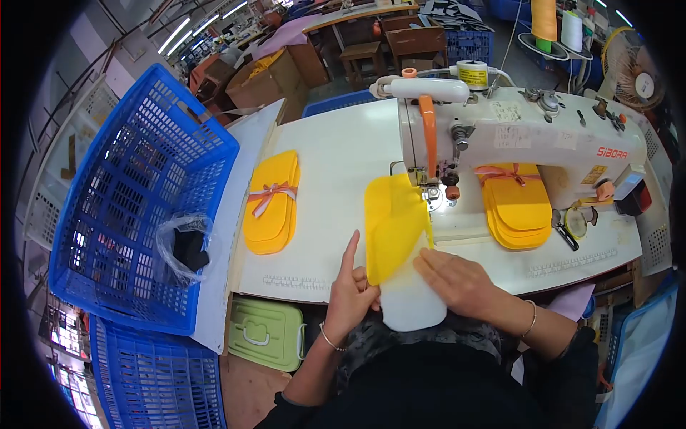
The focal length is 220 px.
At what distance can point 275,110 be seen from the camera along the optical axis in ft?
2.358

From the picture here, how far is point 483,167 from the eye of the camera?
0.333 m

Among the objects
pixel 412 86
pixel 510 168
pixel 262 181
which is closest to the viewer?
pixel 412 86

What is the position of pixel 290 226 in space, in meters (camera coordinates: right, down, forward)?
(-0.132, 0.022, 0.465)

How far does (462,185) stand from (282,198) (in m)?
0.374

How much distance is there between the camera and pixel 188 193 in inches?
28.15

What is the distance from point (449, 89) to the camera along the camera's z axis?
0.535 ft

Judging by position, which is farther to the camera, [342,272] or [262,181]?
[262,181]

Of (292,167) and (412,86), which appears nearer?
(412,86)

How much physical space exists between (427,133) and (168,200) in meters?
1.039

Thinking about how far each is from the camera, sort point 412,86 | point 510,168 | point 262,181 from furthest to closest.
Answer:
point 262,181
point 510,168
point 412,86

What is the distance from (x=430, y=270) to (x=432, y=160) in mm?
156

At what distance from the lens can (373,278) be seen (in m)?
0.326

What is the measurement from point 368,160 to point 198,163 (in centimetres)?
71.5

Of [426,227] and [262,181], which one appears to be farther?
[262,181]

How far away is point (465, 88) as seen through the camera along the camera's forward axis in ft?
0.514

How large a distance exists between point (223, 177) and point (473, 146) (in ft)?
2.364

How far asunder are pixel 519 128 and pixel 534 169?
210 millimetres

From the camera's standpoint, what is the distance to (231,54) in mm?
2009

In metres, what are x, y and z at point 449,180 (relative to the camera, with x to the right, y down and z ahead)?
(0.128, -0.047, 0.267)

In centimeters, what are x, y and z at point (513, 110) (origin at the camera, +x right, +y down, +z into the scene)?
(17.9, -11.7, 17.3)

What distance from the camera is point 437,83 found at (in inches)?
6.76

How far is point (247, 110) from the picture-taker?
0.749 meters
